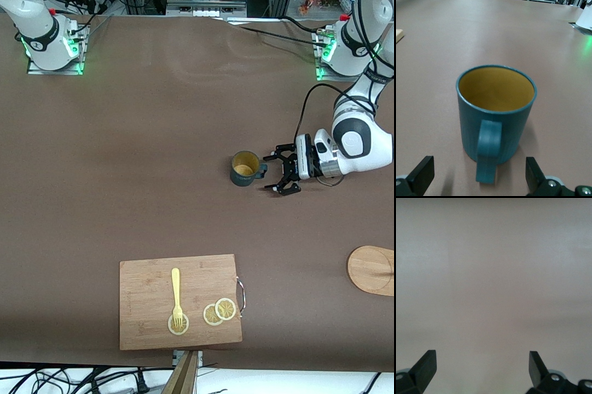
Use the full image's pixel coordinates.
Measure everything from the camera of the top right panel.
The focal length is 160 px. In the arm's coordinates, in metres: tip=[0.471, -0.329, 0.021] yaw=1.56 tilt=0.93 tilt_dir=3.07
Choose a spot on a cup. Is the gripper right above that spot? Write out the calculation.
Cup: pixel (495, 114)
Spot straight below the gripper: (480, 159)
Gap right in the picture ≈ 0.011 m
Gap up in the picture ≈ 0.007 m
Picture right, in the arm's axes = (cos(yaw), sin(yaw)) = (cos(1.56), sin(1.56)) = (0.011, 1.000)
Picture up, in the arm's axes = (-sin(yaw), cos(yaw)) = (-1.000, 0.011)
Move = gap right · picture right + gap up · picture up = 0.011 · (0.011, 1.000) + 0.007 · (-1.000, 0.011) = (-0.007, 0.011) m
New position = tip + move = (0.471, -0.329) + (-0.007, 0.011) = (0.464, -0.318) m
Distance to move = √((-0.007)² + 0.011²) = 0.013 m
Lined up (within 0.02 m)? 0.013 < 0.02, so yes
